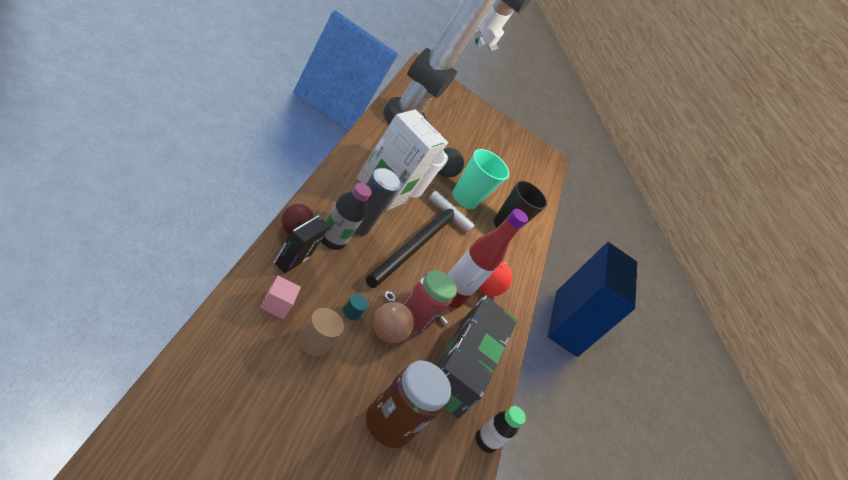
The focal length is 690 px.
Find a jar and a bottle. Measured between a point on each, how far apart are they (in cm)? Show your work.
Jar: at (430, 298), depth ≈ 113.1 cm
Bottle: at (484, 258), depth ≈ 118.9 cm
Offset in the image plane ≈ 11.4 cm
Depth offset = 118.9 - 113.1 = 5.8 cm
Total distance = √(offset in the image plane² + depth offset²) = √(11.4² + 5.8²) = 12.8 cm
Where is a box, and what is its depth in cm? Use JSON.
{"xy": [301, 244], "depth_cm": 107.5}
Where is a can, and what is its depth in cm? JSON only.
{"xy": [378, 197], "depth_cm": 120.1}
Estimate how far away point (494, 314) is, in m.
1.21
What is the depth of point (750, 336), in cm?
321.8
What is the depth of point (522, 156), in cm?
180.0
